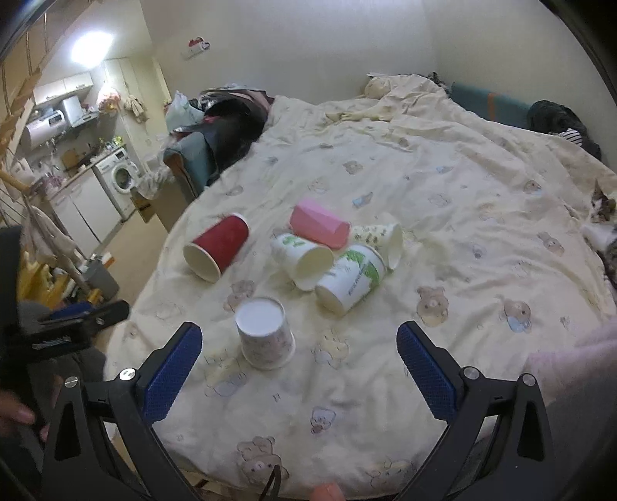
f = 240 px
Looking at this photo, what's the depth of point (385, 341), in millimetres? 256 millimetres or so.
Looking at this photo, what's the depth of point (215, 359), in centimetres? The depth is 26.4 centimetres.
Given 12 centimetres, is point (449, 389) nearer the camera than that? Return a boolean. true
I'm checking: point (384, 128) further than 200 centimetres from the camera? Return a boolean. false
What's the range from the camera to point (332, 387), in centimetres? Looks like 22.7 centimetres.
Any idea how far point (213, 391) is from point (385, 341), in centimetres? My estimate is 21.2 centimetres.
